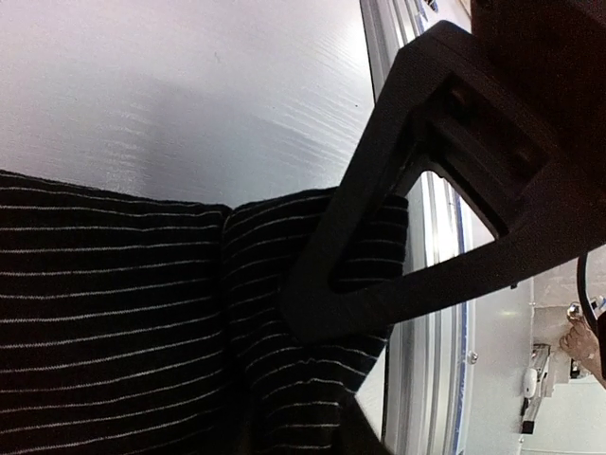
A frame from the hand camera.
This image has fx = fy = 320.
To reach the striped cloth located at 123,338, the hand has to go left.
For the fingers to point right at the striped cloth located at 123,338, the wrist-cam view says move up.
